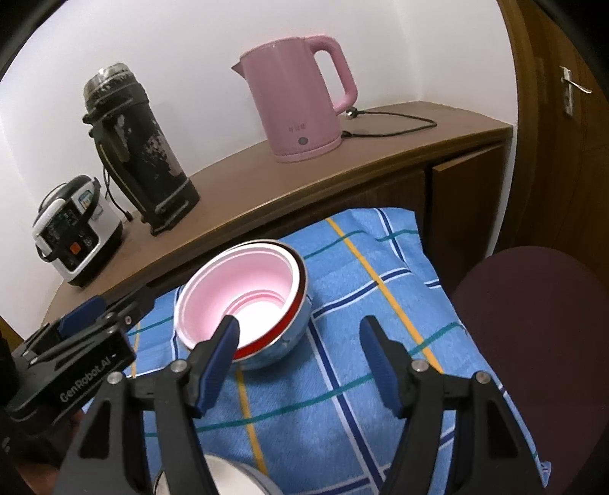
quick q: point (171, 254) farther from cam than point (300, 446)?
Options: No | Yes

Yes

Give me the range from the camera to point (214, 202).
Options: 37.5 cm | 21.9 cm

37.5 cm

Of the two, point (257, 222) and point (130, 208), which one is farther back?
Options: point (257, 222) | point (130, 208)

point (130, 208)

